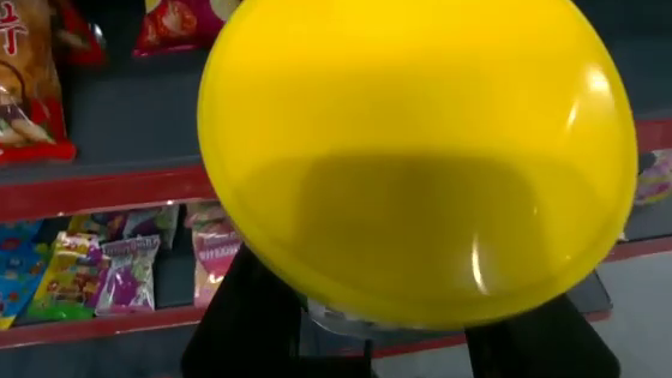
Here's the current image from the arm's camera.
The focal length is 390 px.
Give the depth of the spot at pixel (156, 103) relative to the camera. Answer in m.

0.428

Would you say the spot at pixel (65, 376) sits under 0.4 meters away from the camera? True or false?

False

What is the distance between the camera and the spot at pixel (641, 285)? Answer in m.

1.229

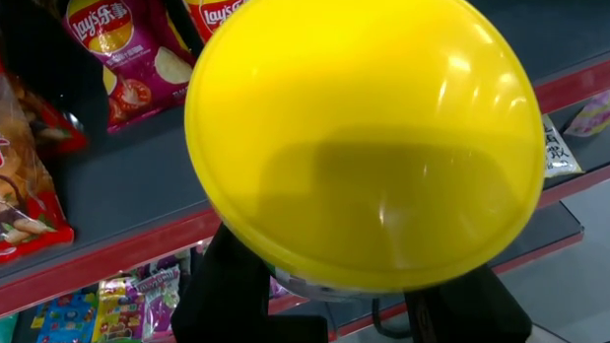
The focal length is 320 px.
Give the depth of the spot at pixel (84, 135) relative to the camera. Answer in m.

0.451

Would you say the spot at pixel (101, 111) sits under 0.3 meters away from the camera? True or false?

False

What is the distance between the camera and the spot at pixel (340, 322)? Answer in m.

0.995

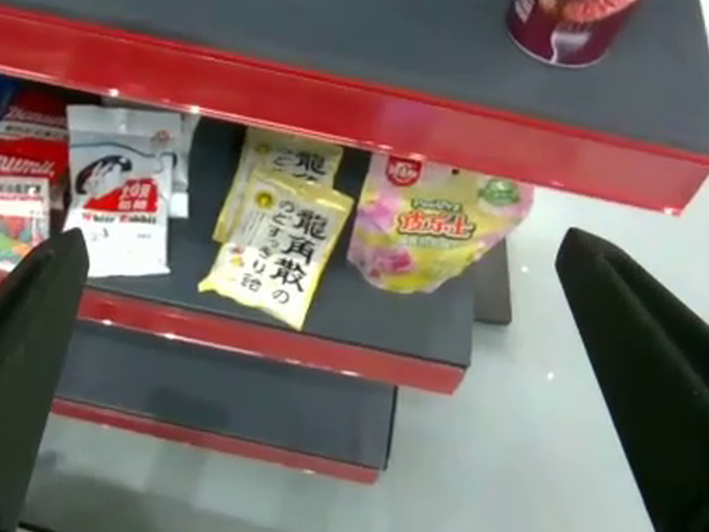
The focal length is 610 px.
Give the depth of the spot at pixel (419, 484) relative to the camera. Answer in m.

1.157

Would you say the spot at pixel (600, 255) sits under 0.07 meters away from the camera? True or false?

False

What is the distance between the camera and the spot at pixel (237, 218)? Answer in m.

0.758

